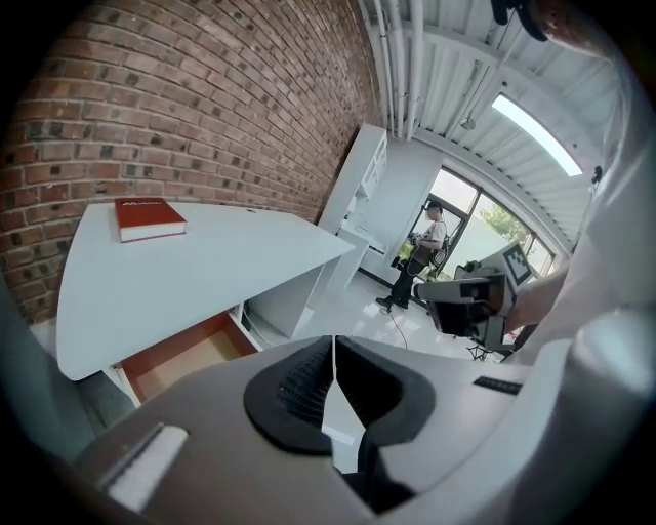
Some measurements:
> camera to point (313, 121) distance pls
Round it.
89 cm
> Would point (354, 399) be farther from the viewpoint than point (223, 136)? Reply YES or NO.
NO
> Out of point (310, 157) and point (465, 223), which is closer in?
Point (310, 157)
> Who is nearer to the camera, point (404, 301) or point (212, 243)?
Point (212, 243)
